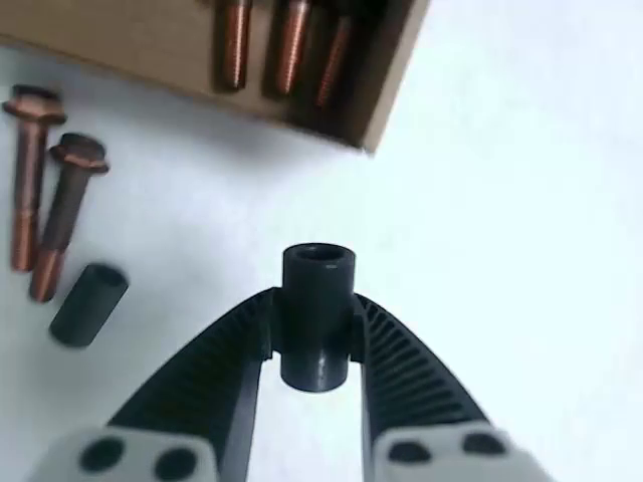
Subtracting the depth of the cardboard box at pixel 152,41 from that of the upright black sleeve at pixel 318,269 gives -4.5 cm.
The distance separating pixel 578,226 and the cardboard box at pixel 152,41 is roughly 17.9 cm.
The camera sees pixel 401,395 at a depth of 9.3 cm.
